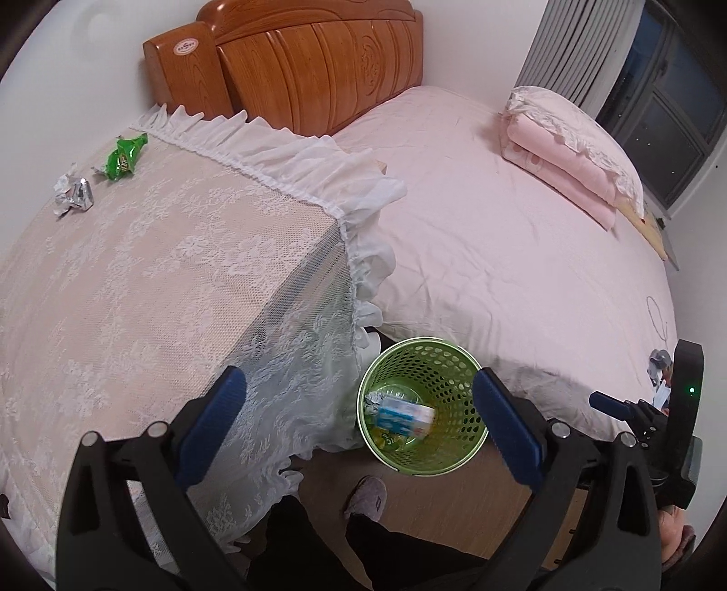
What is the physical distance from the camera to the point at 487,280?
2.112 ft

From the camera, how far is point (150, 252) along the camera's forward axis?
9.08 inches

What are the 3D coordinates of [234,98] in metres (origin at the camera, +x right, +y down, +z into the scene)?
(-0.282, -0.450, 0.472)

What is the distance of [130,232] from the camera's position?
0.241 meters

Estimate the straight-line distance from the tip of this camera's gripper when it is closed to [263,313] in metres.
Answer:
0.117

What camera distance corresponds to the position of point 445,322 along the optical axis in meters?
0.596

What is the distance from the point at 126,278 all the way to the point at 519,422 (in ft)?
1.072

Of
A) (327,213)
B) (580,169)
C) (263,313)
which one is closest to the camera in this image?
(263,313)

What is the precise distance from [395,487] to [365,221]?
3.119 ft

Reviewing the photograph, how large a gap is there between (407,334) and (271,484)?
0.465 metres

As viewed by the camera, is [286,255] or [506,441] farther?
[286,255]

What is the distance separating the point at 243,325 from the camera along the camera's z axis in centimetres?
20.5

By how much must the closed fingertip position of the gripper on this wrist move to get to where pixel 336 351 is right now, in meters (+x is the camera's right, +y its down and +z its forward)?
(-0.033, 0.048, 0.285)

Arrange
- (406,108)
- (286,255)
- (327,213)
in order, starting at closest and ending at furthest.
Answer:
(286,255), (327,213), (406,108)

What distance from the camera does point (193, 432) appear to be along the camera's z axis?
0.223 feet

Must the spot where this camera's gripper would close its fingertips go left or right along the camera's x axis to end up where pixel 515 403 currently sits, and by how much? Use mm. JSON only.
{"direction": "right", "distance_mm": 54}

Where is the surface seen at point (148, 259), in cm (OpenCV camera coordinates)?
(-21.5, -3.8, 22.6)

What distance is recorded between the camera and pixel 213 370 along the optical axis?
186 millimetres

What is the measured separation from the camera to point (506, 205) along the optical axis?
80.6 cm

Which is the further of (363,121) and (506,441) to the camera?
(363,121)

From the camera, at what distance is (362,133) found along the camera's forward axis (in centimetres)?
89.6

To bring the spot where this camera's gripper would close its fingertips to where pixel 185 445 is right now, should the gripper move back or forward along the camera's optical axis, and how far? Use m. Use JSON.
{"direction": "back", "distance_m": 0.068}

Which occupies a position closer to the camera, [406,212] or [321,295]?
[321,295]

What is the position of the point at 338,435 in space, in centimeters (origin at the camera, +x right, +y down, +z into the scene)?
(-4.7, 33.6, 61.6)

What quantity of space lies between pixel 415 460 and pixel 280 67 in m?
0.975

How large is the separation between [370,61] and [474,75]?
2.727 feet

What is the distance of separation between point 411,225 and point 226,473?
25.99 inches
